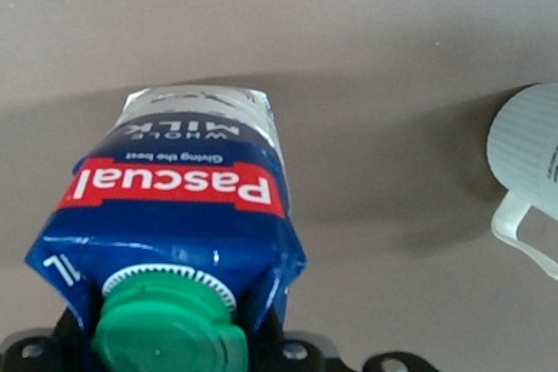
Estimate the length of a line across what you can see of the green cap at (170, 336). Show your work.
Physical size ≈ 3.4 cm
Edges: (100, 315), (247, 359)
Apparent size = √((247 − 100)² + (359 − 315)²) = 153 px
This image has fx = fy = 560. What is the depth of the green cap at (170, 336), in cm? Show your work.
Depth = focal length × physical size / apparent size = 560 × 3.4 / 153 = 12.4 cm
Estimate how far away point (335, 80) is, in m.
0.338
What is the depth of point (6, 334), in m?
0.358
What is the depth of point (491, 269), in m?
0.375
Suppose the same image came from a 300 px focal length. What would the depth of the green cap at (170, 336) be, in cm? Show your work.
Depth = focal length × physical size / apparent size = 300 × 3.4 / 153 = 6.7 cm
